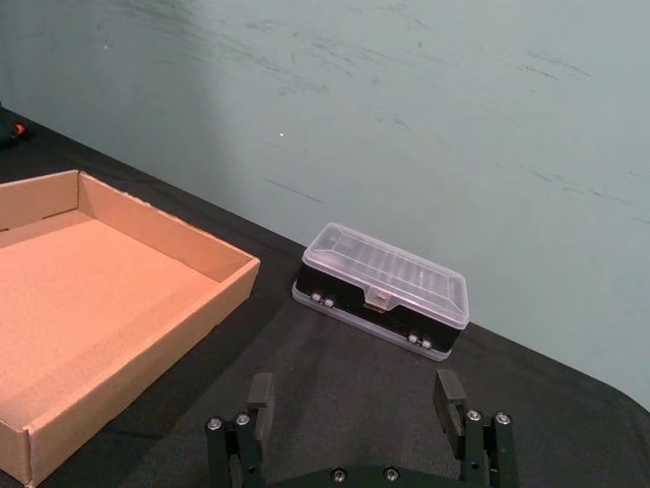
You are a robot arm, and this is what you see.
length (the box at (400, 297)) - 6 in
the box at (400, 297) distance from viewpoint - 14 in
